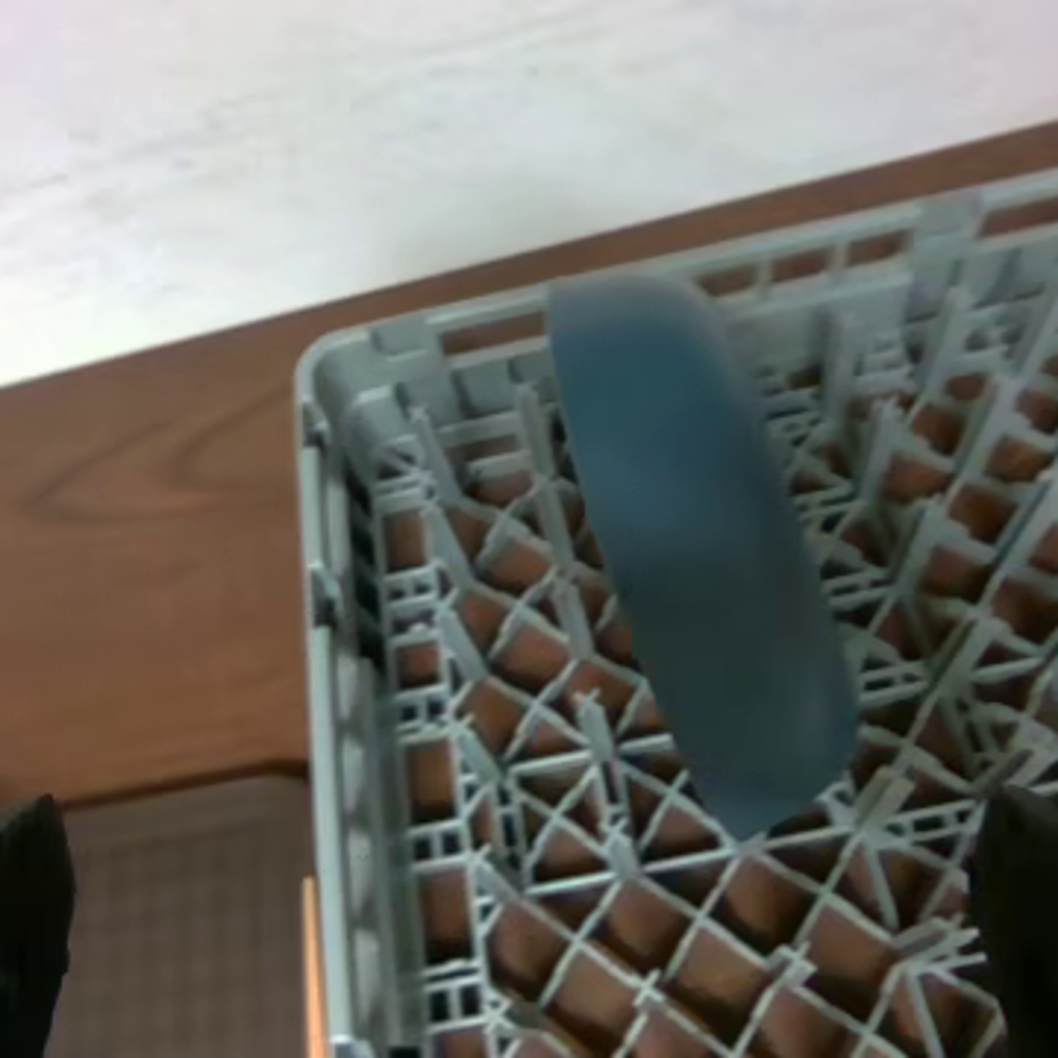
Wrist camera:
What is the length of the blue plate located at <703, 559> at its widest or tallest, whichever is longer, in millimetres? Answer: about 172 mm
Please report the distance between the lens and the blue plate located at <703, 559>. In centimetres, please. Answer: about 24.2 cm
